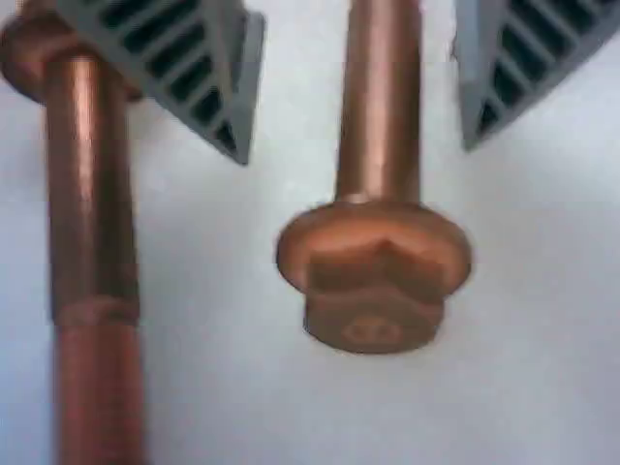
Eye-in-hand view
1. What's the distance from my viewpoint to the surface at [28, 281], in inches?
5.4 in
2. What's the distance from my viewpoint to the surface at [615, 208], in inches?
5.0 in
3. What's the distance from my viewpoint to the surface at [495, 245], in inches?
5.1 in
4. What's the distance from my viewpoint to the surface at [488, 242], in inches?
5.1 in
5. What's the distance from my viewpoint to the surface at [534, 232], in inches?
5.0 in
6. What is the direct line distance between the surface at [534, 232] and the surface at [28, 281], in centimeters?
15.3 cm
